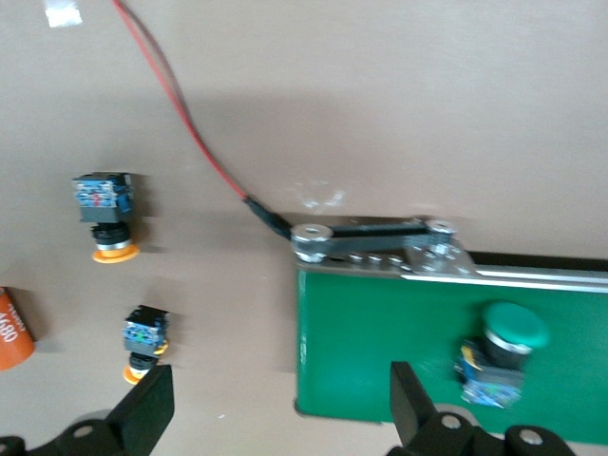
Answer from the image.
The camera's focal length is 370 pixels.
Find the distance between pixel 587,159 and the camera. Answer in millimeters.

286mm

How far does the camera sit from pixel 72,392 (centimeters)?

45.8cm

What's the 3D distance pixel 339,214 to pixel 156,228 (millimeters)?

175mm

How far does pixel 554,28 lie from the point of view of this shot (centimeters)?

25.4cm

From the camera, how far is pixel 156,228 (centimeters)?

35.1cm

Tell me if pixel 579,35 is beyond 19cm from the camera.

yes

